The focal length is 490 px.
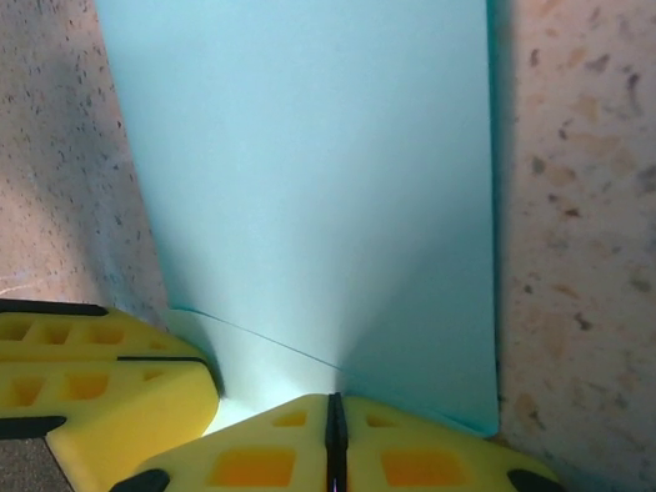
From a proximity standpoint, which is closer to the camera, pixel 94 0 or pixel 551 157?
pixel 551 157

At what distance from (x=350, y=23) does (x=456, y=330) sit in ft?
0.151

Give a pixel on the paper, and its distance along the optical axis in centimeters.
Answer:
(303, 120), 8.0 centimeters

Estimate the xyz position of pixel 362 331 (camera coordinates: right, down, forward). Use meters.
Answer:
(0.006, 0.015, 0.085)

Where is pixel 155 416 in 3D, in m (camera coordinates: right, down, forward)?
(-0.038, 0.038, 0.109)

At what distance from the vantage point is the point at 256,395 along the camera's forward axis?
0.117 meters

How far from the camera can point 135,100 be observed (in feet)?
0.390

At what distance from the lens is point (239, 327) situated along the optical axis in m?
0.114

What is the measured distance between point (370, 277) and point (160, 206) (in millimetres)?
69

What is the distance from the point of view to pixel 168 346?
5.05 inches

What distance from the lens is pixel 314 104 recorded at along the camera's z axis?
7.7 centimetres

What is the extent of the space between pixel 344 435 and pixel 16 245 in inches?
9.63

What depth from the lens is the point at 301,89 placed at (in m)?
0.078

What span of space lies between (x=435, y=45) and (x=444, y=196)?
0.019 metres

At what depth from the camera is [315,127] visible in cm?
7.8

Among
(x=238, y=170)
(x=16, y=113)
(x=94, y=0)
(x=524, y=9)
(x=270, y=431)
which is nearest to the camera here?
(x=524, y=9)

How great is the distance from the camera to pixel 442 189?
0.213ft

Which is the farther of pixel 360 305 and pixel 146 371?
pixel 146 371
